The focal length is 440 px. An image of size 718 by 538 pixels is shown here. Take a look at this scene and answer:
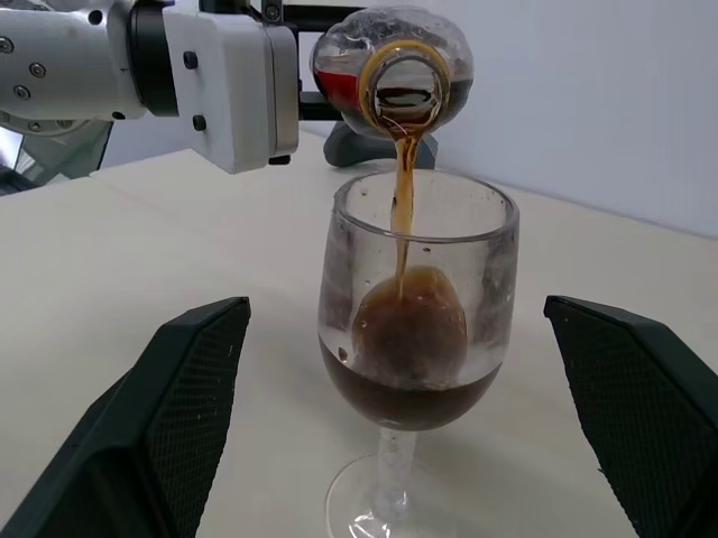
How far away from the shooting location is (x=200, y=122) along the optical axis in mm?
150

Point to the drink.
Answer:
[403, 207]

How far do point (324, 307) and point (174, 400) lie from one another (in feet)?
0.33

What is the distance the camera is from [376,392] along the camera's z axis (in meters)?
0.15

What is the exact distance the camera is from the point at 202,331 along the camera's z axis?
0.247 feet

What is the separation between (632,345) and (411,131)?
9.2 cm

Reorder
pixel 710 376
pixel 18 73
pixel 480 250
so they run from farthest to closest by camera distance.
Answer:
pixel 18 73 → pixel 480 250 → pixel 710 376

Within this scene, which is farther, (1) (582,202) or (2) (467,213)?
(1) (582,202)

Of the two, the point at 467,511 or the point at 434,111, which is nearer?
the point at 434,111

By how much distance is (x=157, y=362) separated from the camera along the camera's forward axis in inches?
2.66

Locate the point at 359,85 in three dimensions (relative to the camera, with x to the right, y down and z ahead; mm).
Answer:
(2, -56, 135)

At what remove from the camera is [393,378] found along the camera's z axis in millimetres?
147

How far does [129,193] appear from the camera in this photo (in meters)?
0.55

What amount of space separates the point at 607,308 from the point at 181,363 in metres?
0.08

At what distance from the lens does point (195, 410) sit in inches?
2.76

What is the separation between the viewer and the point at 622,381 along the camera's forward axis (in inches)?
2.96

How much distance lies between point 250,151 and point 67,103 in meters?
0.10

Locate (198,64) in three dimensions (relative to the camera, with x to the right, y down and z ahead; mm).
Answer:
(-51, -67, 143)
